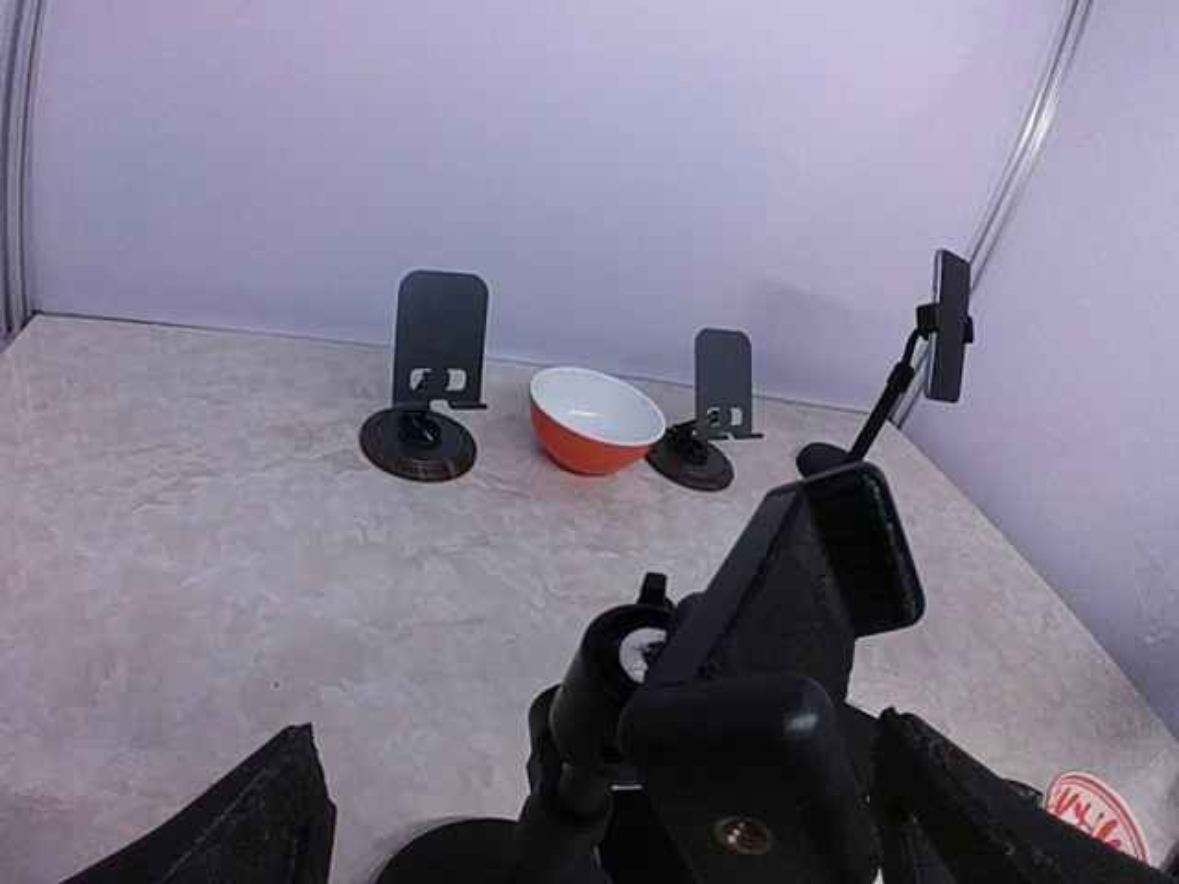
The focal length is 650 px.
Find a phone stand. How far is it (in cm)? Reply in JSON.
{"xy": [415, 442], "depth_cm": 48.7}
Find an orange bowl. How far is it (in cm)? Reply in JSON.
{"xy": [612, 409], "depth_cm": 58.0}
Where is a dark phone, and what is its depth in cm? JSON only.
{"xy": [951, 271], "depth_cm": 54.3}
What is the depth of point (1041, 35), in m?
0.65
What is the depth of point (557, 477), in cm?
52.9
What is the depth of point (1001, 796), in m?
0.06
